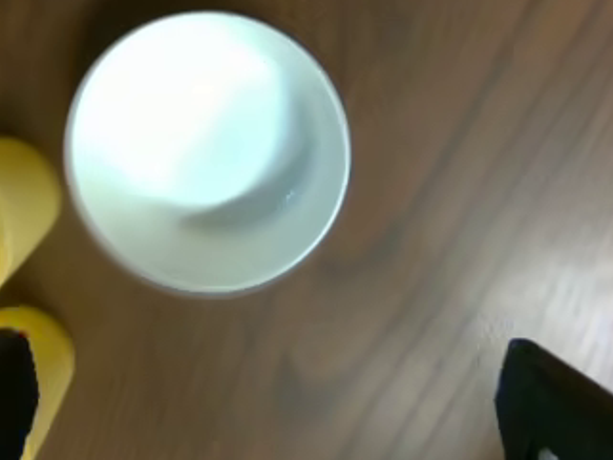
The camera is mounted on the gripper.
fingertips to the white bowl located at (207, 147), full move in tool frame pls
Left: 2.6 cm, then down: 4.8 cm, then forward: 20.2 cm
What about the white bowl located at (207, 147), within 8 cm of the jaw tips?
No
